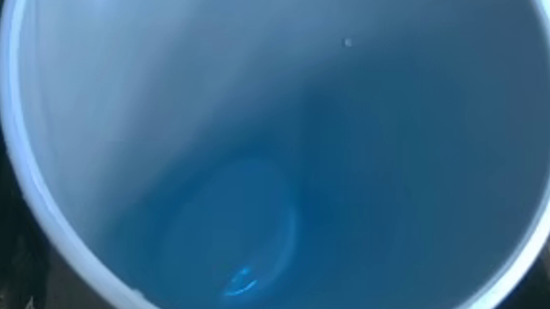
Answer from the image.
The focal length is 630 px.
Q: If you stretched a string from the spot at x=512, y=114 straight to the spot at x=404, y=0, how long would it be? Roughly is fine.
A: 1 inch
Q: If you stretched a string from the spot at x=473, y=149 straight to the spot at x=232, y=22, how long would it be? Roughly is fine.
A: 2 inches
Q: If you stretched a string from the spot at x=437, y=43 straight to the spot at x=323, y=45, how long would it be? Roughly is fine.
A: 1 inch
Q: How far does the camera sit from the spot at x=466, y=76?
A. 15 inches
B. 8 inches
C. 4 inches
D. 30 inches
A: C
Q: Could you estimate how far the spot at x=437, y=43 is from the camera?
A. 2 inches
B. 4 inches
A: B
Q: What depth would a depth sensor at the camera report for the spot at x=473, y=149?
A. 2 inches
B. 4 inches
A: B
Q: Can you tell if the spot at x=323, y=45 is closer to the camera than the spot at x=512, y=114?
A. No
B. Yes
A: A
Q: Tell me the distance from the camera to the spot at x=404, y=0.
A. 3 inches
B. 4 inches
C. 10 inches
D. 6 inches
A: B
